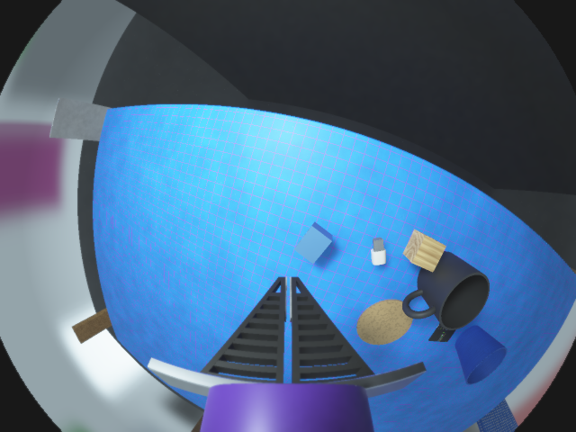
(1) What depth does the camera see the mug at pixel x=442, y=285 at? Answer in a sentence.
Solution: The mug at pixel x=442, y=285 lies at roughly 16.4 centimeters from the camera.
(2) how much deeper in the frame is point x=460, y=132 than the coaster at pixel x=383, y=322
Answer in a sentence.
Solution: The extra depth of point x=460, y=132 over the coaster at pixel x=383, y=322 is 29.8 centimeters.
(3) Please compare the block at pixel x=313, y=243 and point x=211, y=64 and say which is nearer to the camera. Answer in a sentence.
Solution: For the block at pixel x=313, y=243 versus point x=211, y=64, closer to the camera is the block at pixel x=313, y=243.
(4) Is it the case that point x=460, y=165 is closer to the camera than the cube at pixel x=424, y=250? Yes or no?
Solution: no
